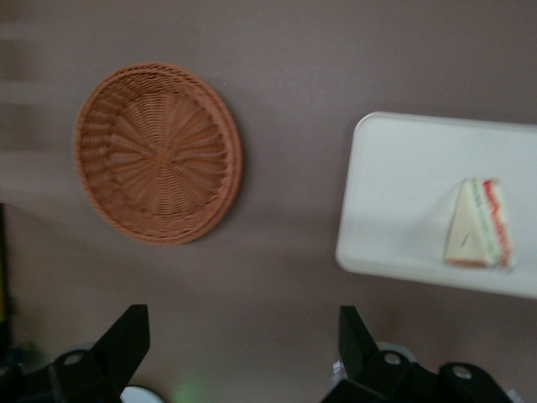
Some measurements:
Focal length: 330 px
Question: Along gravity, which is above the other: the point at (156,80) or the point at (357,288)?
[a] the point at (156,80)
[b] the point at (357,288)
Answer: a

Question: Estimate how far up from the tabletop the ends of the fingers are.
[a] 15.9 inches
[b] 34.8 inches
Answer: a

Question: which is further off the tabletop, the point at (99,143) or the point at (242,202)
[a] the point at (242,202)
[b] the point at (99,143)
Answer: b

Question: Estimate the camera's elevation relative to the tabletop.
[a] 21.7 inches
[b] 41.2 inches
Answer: a

